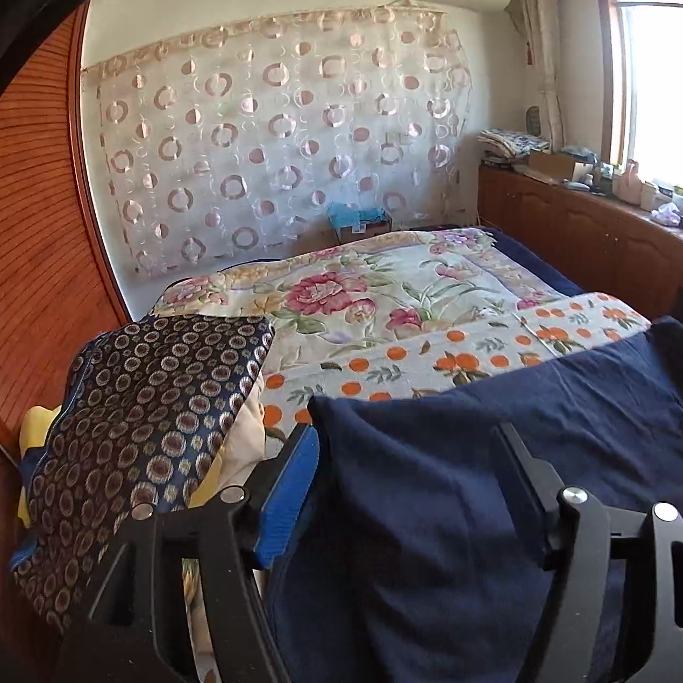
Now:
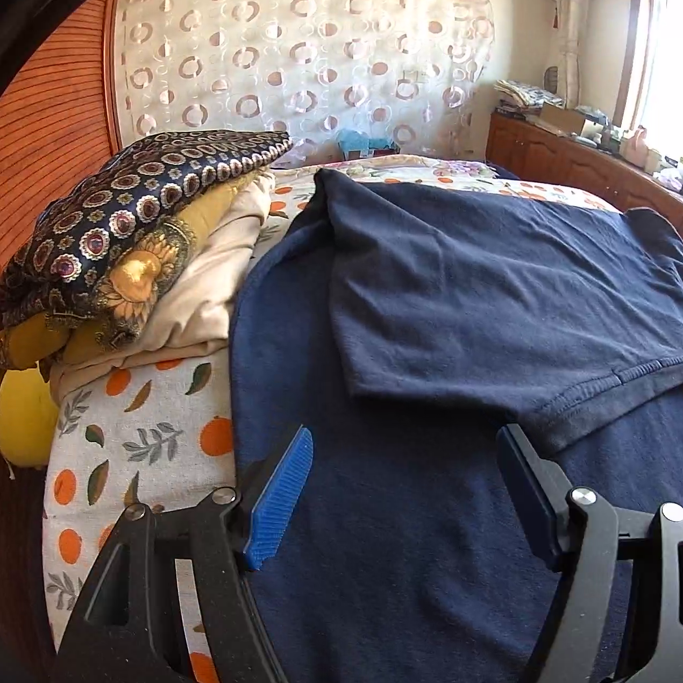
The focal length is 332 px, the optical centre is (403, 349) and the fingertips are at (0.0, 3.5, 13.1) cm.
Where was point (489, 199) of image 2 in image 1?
[512, 392]
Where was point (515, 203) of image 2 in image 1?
[541, 386]
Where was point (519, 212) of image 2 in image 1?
[546, 402]
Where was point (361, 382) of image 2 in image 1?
out of view
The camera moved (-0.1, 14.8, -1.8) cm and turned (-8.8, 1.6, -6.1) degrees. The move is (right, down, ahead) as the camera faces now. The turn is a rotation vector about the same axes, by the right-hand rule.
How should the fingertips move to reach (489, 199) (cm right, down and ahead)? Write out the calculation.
Match in image 1: (512, 392)
Lens distortion: too large to triangulate
Depth by eye ≈ 28.2 cm
Right of the camera ≈ 8.1 cm
Down from the camera ≈ -14.2 cm
Offset = (right, down, depth) - fingertips = (8.1, -14.2, 28.2) - (0.0, 3.5, 13.1) = (8.1, -17.7, 15.1) cm
If I closed now, would that point be between the fingertips? no
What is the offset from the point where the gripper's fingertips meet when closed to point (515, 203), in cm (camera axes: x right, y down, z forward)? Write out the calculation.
Match in image 1: (541, 386)
Lens distortion: too large to triangulate
Depth by eye ≈ 29.4 cm
Right of the camera ≈ 11.2 cm
Down from the camera ≈ -14.6 cm
Offset = (right, down, depth) - fingertips = (11.2, -14.6, 29.4) - (0.0, 3.5, 13.1) = (11.2, -18.1, 16.3) cm
If I closed now, would that point be between the fingertips? no
